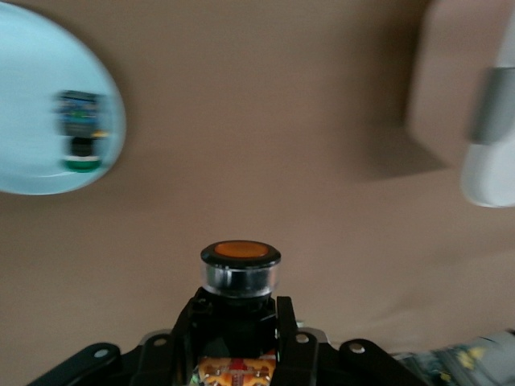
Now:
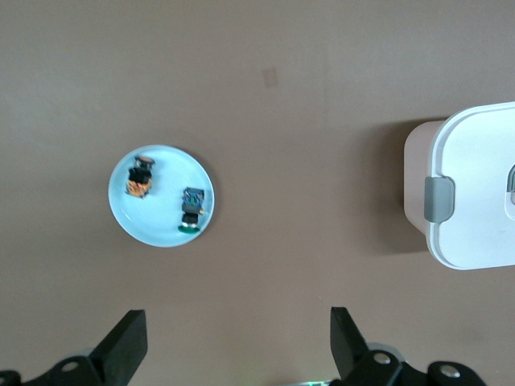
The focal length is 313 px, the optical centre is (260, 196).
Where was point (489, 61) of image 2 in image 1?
out of view
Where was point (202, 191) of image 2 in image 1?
[93, 97]
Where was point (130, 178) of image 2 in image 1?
out of view
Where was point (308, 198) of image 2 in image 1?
[276, 105]
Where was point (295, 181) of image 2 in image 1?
[256, 77]
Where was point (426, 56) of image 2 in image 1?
out of view
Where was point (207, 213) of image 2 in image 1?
[113, 135]
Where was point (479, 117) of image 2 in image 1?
out of view
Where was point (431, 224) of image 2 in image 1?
[473, 147]
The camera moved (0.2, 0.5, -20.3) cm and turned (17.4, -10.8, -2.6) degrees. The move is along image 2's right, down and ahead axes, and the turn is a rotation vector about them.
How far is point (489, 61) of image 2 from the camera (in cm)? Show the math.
Match in image 1: out of view, so can't triangulate
Depth by eye ≈ 52.8 cm
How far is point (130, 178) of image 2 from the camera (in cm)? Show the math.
Match in image 1: out of view, so can't triangulate
Depth by eye ≈ 52.4 cm
